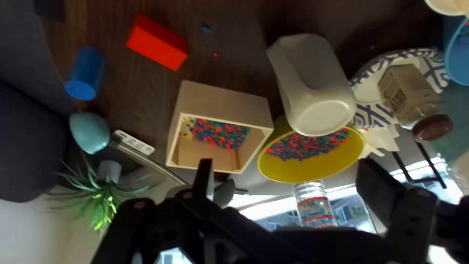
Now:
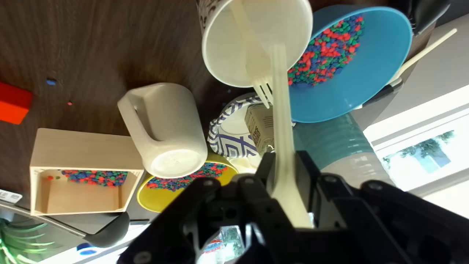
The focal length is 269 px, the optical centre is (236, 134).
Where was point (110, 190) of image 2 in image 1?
[228, 152]
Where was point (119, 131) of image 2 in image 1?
[249, 89]
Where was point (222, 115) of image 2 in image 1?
[365, 72]
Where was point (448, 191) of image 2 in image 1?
out of view
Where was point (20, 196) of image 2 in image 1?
[153, 149]
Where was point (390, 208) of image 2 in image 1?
on the gripper
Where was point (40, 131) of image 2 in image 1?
[183, 83]
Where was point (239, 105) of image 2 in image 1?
[390, 60]
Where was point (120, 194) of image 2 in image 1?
[237, 156]
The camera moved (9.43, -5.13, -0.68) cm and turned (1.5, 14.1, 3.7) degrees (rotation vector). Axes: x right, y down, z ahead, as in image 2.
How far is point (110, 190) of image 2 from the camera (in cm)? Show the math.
Same point in image 1: (228, 152)
Lens distortion: small
Corrected for the turn = (228, 152) rotated by (-1.5, -14.1, -3.7) degrees = (161, 163)
Disparity in x = 161 - 110 = 51 px
Pixels from centre = 161 - 236 = -75 px
Depth = (focal length * move right - pixels from centre * move ahead) / disparity = (269 * 9.43 - (-75) * (-0.68)) / 51 = (2536.67 - 51) / 51 = 2485.67 / 51 = 48.7 cm
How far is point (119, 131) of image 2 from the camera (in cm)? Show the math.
Same point in image 1: (249, 89)
Lens distortion: small
Corrected for the turn = (249, 89) rotated by (-1.5, -14.1, -3.7) degrees = (179, 97)
Disparity in x = 179 - 119 = 60 px
Pixels from centre = 179 - 236 = -57 px
Depth = (focal length * move right - pixels from centre * move ahead) / disparity = (269 * 9.43 - (-57) * (-0.68)) / 60 = (2536.67 - 38.76) / 60 = 2497.91 / 60 = 41.6 cm
